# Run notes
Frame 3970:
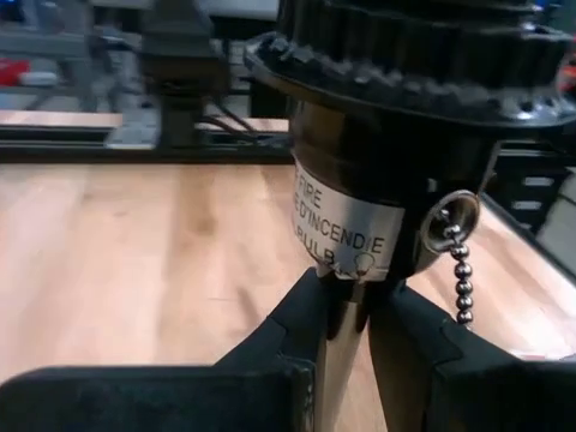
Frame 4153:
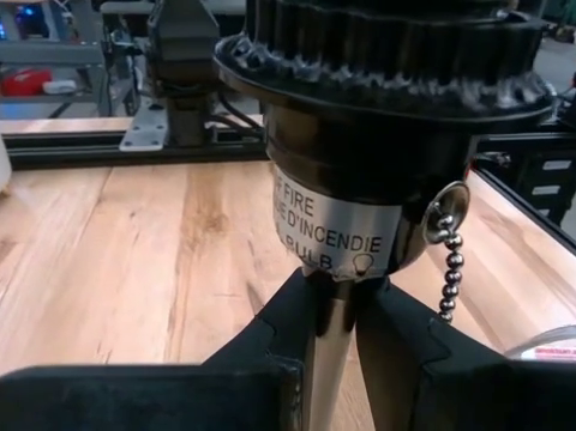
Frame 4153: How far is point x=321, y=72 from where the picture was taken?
64 millimeters.
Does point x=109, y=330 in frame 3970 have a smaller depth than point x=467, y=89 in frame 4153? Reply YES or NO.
NO.
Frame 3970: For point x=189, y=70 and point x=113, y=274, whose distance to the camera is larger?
Point x=189, y=70.
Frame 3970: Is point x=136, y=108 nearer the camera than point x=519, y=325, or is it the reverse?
Point x=519, y=325.
